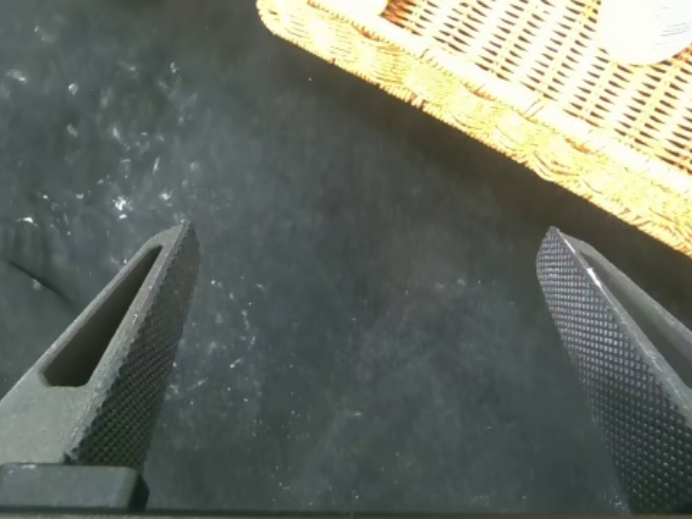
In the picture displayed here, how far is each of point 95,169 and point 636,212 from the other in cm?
33.1

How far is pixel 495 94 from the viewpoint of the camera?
21.5 cm

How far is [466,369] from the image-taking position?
0.268 m

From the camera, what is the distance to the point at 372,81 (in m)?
0.288

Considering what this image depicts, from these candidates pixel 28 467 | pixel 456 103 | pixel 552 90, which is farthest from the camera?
pixel 552 90

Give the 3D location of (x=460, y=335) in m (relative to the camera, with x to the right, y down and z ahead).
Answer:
(0.066, 0.044, 0.271)

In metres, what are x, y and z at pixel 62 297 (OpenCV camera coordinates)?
(-0.188, 0.025, 0.304)

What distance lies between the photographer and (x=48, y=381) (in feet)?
0.258

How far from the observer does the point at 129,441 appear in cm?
8.4

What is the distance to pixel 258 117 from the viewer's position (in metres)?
0.299

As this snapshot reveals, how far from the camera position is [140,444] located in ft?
0.291

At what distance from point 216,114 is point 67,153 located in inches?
4.34

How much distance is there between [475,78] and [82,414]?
0.205m

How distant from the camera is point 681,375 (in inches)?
3.19

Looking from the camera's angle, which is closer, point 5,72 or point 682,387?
point 682,387

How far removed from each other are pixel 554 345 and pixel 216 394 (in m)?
0.200

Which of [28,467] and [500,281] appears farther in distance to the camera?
[500,281]

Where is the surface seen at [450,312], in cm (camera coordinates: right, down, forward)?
(6.0, 3.0, 27.3)

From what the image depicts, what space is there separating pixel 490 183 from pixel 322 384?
6.08 inches

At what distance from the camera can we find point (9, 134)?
0.321 m

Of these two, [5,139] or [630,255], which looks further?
[5,139]

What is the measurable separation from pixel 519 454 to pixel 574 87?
8.28 inches

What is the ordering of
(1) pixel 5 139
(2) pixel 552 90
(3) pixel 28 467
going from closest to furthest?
(3) pixel 28 467 → (2) pixel 552 90 → (1) pixel 5 139
